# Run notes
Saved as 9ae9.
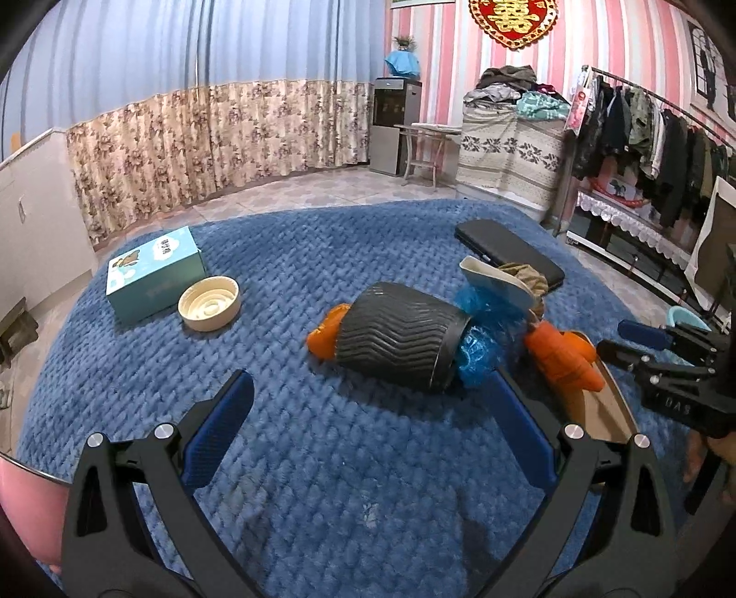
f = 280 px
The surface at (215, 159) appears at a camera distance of 185.4 cm.
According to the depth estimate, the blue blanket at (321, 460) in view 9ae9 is 14.4 cm from the camera.
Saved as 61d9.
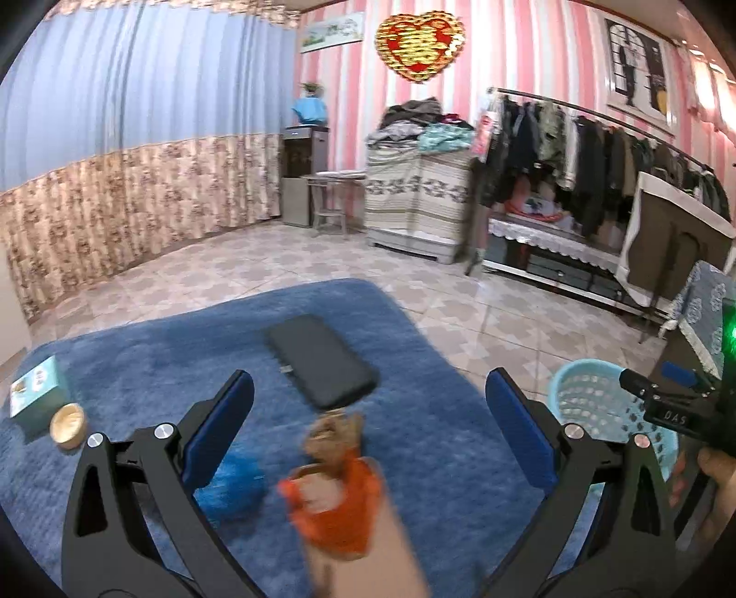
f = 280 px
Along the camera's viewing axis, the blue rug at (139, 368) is 27.6 cm out.
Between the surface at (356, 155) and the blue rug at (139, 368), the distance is 268.9 cm.
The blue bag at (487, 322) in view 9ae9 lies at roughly 17.2 cm from the camera.
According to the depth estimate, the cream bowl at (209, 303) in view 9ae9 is 23.5 cm from the camera.
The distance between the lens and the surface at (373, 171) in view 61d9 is 203.7 cm.
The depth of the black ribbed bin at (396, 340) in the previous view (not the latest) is 16.5 cm.
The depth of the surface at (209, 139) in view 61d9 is 196.3 cm.
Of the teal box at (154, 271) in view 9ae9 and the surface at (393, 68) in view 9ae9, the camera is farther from the surface at (393, 68) in view 9ae9.
